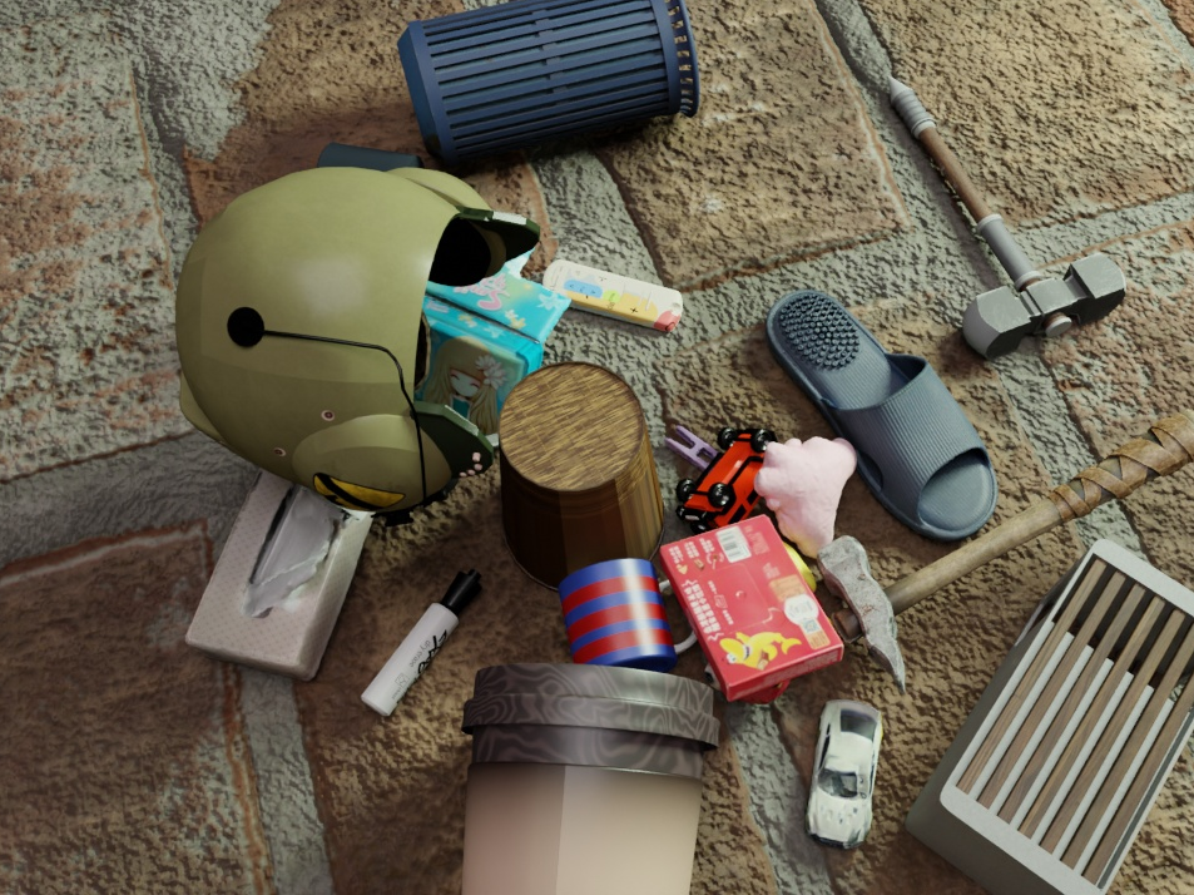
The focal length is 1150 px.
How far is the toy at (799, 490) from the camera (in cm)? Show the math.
Edges: (816, 436), (816, 559)
Real size across the line of sight ≈ 9.6 cm
Apparent size = 559 − 436 = 123 px
Depth = focal length × real size / apparent size = 1150 × 9.6 / 123 = 89.8 cm
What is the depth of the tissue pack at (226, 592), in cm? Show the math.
Edges: (289, 483), (215, 656)
Real size across the line of sight ≈ 14.3 cm
Apparent size = √((289 − 215)² + (656 − 483)²) = 188 px
Depth = focal length × real size / apparent size = 1150 × 14.3 / 188 = 87.5 cm
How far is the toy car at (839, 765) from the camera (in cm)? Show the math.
Edges: (856, 701), (834, 846)
Real size across the line of sight ≈ 10.7 cm
Apparent size = √((856 − 834)² + (846 − 701)²) = 147 px
Depth = focal length × real size / apparent size = 1150 × 10.7 / 147 = 83.7 cm
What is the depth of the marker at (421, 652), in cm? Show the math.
Edges: (477, 571), (370, 709)
Real size across the line of sight ≈ 13.3 cm
Apparent size = √((477 − 370)² + (709 − 571)²) = 175 px
Depth = focal length × real size / apparent size = 1150 × 13.3 / 175 = 87.4 cm
